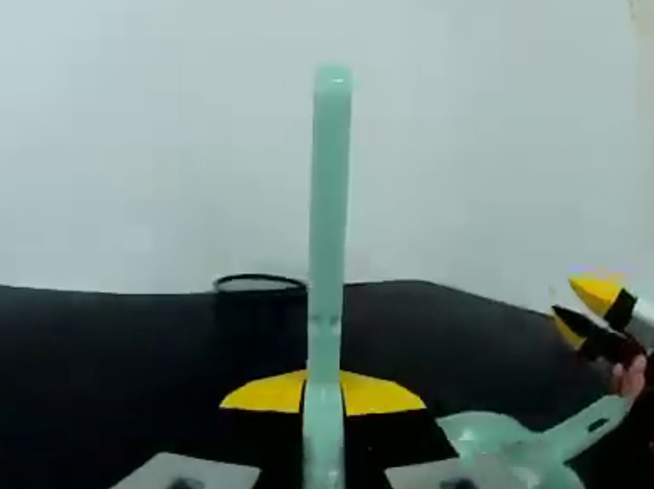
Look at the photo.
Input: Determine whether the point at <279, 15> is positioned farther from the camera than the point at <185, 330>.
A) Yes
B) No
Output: A
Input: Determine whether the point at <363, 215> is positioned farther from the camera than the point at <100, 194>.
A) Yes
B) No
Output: A
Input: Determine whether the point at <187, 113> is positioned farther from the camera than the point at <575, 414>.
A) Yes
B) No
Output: A
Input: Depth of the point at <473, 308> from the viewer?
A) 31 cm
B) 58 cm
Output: B
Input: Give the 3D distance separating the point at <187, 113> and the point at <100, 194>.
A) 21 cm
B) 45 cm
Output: A
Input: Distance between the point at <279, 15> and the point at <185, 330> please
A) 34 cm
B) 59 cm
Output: B
